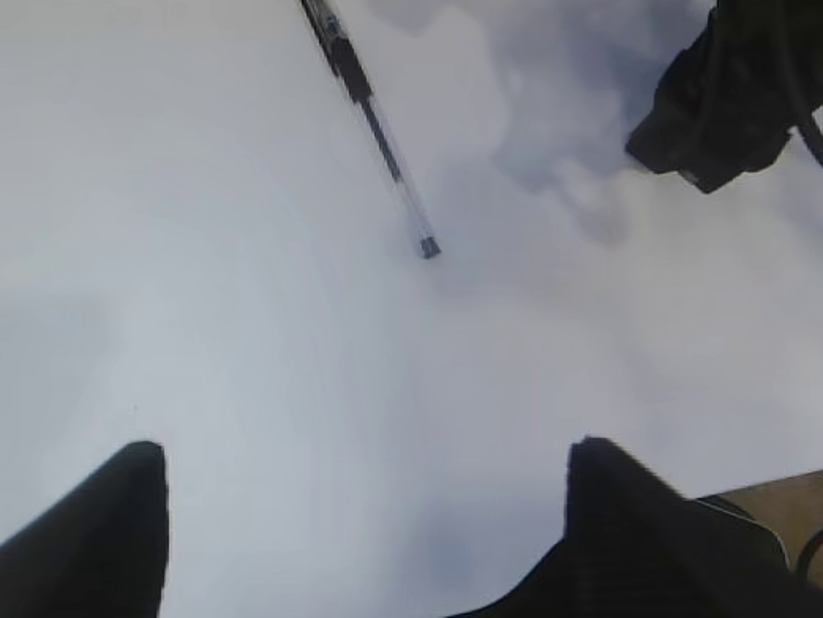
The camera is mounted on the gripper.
Centering the claw on the pen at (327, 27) means moving it 0.7 inches left and 2.2 inches up.
The forward offset of the pen from the gripper's fingertips along the approach axis is 11.5 inches.
